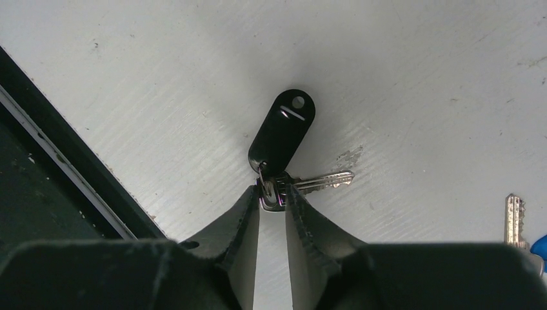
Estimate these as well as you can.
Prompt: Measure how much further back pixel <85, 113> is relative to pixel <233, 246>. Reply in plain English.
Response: In this image, pixel <85, 113> is behind pixel <233, 246> by roughly 8.3 centimeters.

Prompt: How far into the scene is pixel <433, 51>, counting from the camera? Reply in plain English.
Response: The distance from the camera to pixel <433, 51> is 13.2 centimeters.

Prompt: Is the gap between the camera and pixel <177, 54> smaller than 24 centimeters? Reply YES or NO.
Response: YES.

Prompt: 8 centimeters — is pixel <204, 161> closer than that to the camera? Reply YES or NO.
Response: NO.

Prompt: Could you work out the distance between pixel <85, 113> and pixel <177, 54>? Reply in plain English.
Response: The estimated distance from pixel <177, 54> to pixel <85, 113> is 6.4 centimeters.

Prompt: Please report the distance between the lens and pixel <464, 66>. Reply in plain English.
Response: The photo places pixel <464, 66> at a depth of 13.2 centimeters.

